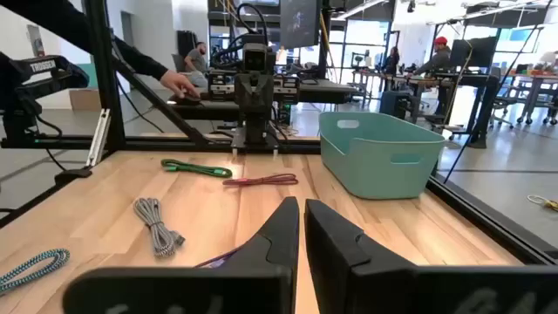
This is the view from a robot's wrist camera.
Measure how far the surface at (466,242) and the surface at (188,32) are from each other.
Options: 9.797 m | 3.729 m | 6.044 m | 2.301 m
6.044 m
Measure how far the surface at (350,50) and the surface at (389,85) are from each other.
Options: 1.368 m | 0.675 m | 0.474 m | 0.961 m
0.961 m
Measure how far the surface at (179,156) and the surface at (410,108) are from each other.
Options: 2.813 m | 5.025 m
5.025 m
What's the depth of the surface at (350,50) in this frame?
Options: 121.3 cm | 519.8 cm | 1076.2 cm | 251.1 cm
519.8 cm
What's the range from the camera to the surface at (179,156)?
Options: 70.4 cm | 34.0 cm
70.4 cm
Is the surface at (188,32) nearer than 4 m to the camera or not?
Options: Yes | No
No
